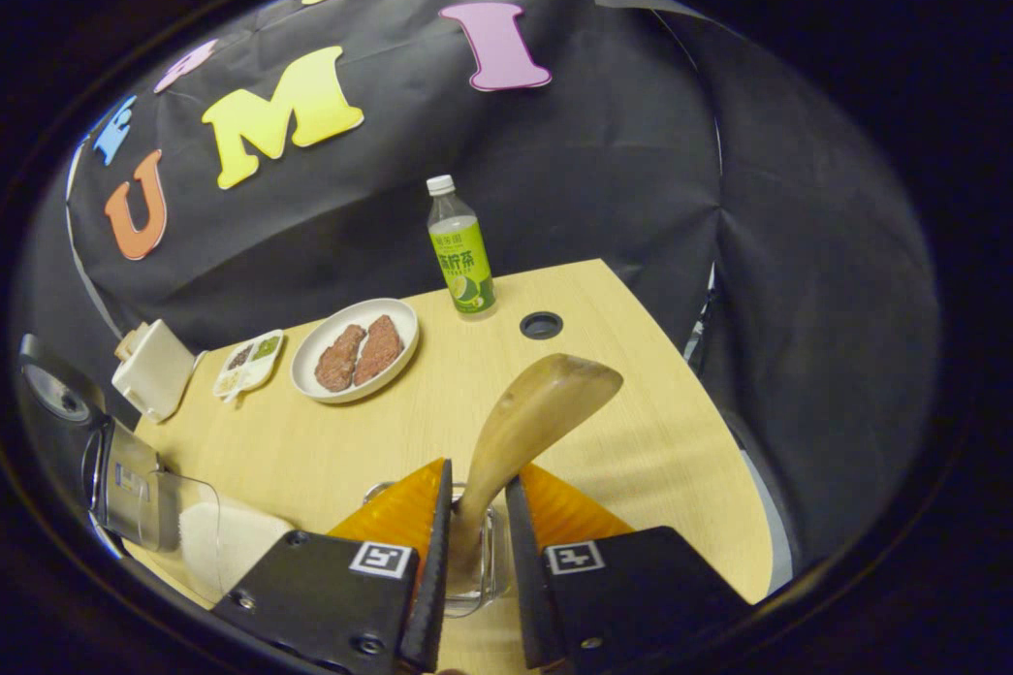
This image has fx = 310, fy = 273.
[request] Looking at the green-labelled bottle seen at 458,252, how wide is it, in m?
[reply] ~0.060 meters
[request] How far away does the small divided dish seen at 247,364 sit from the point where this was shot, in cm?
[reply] ~46.5 centimeters
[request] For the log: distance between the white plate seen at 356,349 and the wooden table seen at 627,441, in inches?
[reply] ~14.7 inches
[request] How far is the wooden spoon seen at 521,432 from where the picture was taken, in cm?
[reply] ~9.6 centimeters
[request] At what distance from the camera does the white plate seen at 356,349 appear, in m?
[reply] ~0.434 meters
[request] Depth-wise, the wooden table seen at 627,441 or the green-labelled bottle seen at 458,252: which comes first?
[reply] the wooden table
